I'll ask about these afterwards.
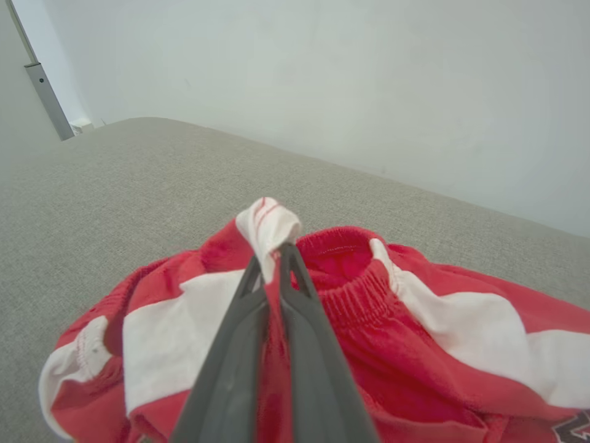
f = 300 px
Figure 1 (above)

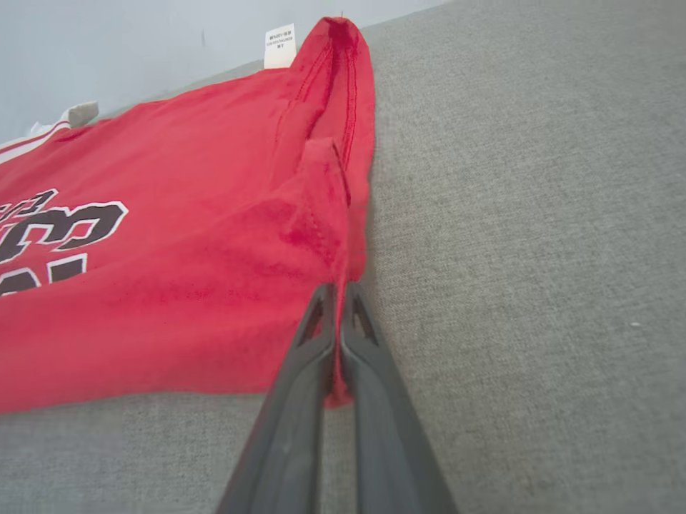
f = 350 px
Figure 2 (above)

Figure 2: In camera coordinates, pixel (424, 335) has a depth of 0.122 m.
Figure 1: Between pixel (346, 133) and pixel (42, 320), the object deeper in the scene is pixel (346, 133).
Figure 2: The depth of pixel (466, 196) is 0.153 m.
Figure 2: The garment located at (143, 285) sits 0.151 m from the camera.
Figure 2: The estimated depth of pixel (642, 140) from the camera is 0.149 m.
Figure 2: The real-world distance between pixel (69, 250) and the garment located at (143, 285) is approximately 0.070 m.
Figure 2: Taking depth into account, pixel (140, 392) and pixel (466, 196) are 0.158 m apart.
